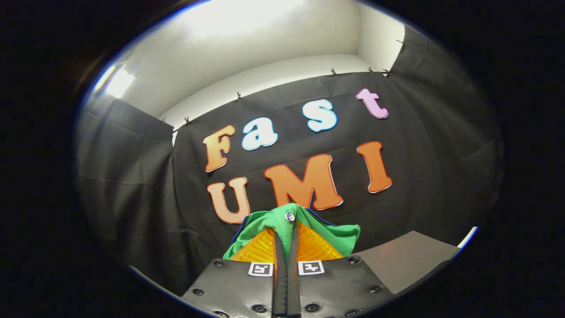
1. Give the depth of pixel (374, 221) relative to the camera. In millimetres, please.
Approximately 631 millimetres
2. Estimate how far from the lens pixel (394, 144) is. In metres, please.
Approximately 0.727 metres
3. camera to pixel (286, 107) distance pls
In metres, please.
Approximately 0.973 metres
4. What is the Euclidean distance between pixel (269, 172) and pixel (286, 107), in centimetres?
Approximately 56.2 centimetres
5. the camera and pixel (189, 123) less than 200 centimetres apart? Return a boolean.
True
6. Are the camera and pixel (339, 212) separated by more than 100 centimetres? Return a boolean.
False
